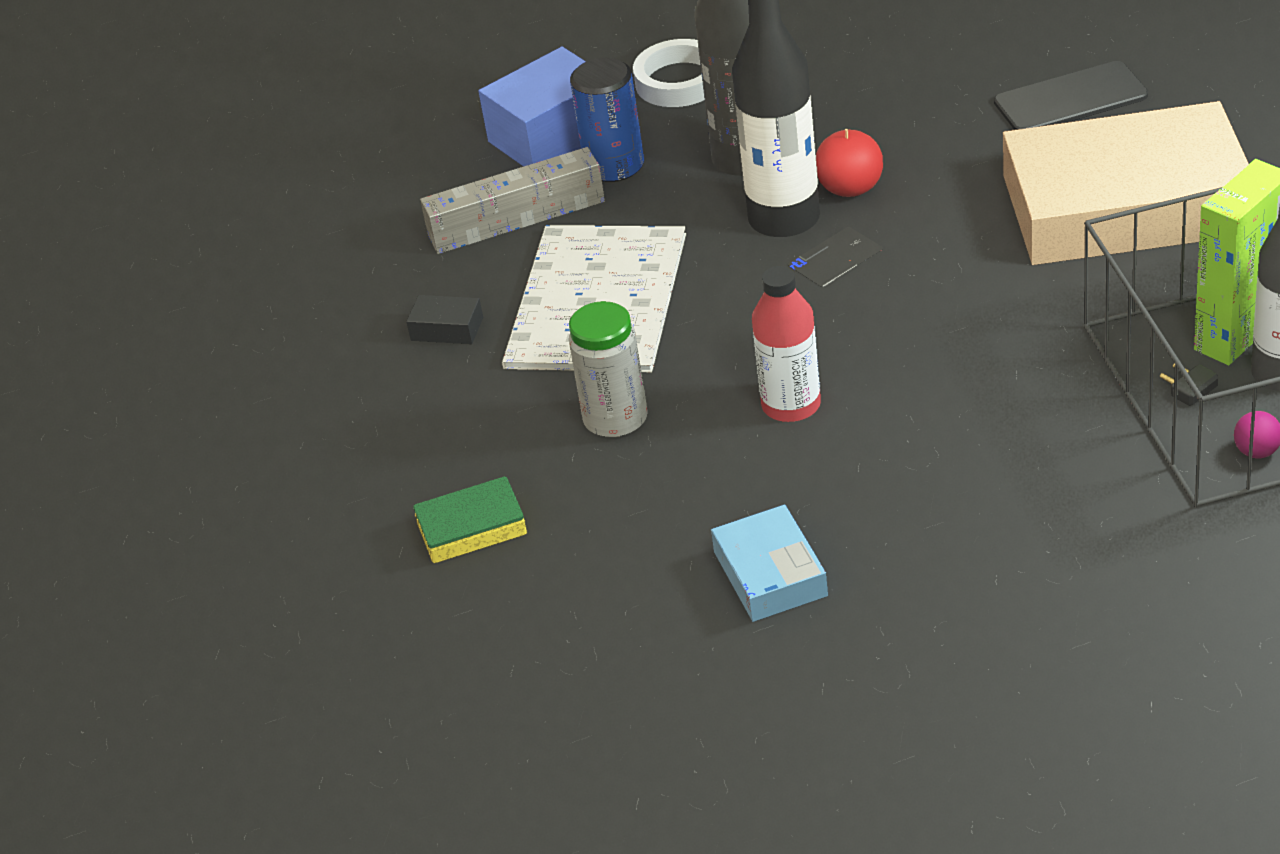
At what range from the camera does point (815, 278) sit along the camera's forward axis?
245.5 centimetres

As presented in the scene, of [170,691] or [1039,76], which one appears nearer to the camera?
[170,691]

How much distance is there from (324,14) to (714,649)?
118.5 cm

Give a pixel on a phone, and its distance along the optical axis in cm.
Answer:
(1071, 96), 262.3 cm

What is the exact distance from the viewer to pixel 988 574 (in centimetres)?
212.4

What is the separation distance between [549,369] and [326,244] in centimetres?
34.6

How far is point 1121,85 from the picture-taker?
262.7 centimetres

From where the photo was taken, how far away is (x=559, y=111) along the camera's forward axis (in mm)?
2622

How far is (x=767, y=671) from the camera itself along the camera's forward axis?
2070 millimetres

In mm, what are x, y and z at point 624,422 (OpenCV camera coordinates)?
(-15, -4, 2296)

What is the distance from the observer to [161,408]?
2425mm

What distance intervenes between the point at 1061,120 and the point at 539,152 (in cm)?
56.4

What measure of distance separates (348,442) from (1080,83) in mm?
905

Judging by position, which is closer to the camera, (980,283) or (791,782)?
(791,782)

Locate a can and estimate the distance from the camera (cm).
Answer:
[608,116], 255.7 cm

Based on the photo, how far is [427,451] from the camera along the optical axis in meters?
2.330

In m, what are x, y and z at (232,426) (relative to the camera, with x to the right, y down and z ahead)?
(-0.403, 0.000, 2.391)

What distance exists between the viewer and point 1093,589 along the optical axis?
6.876 ft

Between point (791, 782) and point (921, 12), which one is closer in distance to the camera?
point (791, 782)
